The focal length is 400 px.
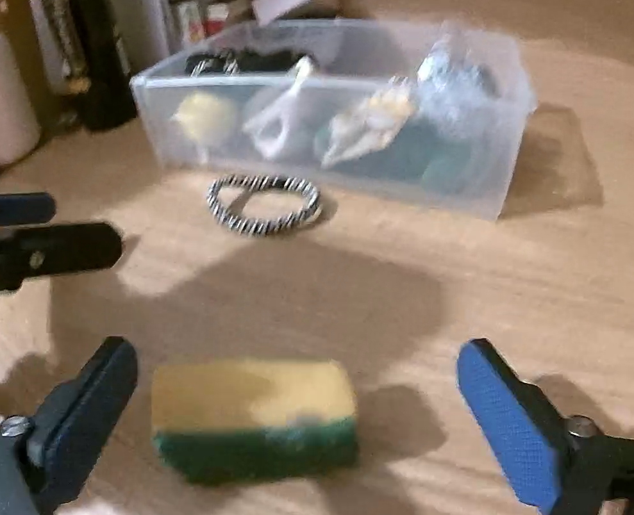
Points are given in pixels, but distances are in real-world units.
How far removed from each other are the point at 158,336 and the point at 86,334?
1.71 inches

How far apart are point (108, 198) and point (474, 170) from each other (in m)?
0.254

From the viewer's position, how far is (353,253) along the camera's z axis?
0.205 meters

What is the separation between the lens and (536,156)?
0.845 ft

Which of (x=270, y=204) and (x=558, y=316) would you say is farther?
(x=270, y=204)

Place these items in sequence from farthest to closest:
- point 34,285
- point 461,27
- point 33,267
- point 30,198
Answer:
point 461,27, point 34,285, point 30,198, point 33,267

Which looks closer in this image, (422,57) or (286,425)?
(286,425)

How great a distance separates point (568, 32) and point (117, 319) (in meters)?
0.469

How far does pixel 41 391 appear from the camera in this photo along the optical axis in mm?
152

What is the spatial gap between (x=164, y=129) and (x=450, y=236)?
0.207 meters

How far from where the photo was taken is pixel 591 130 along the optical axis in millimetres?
283

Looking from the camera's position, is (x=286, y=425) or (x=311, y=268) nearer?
(x=286, y=425)

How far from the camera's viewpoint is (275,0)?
343 millimetres

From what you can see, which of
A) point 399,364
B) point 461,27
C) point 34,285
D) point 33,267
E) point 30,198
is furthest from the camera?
point 461,27

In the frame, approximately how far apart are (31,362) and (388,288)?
19.0 cm

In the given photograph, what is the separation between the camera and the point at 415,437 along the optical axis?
0.437 feet

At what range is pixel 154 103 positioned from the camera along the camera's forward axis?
0.798ft

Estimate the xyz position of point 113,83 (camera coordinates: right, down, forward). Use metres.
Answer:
(-0.210, -0.178, 0.341)

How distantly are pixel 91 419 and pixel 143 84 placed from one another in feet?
0.756

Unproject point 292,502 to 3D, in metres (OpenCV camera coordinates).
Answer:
(-0.007, 0.086, 0.119)

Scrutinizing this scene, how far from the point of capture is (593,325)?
15.4 centimetres

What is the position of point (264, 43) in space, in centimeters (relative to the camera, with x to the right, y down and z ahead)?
(-5.0, -20.9, 34.5)

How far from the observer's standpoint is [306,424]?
0.358ft
